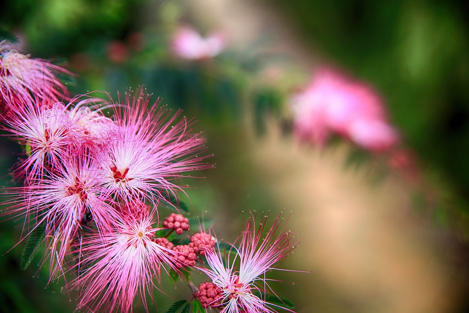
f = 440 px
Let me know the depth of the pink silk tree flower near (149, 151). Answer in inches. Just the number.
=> 8.1
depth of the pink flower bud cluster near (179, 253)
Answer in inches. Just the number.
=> 7.5
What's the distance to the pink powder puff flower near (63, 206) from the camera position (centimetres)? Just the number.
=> 19.3
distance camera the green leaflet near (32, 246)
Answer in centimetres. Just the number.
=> 19.7
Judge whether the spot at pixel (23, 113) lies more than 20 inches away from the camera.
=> no
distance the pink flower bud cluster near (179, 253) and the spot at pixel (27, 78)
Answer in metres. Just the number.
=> 0.113
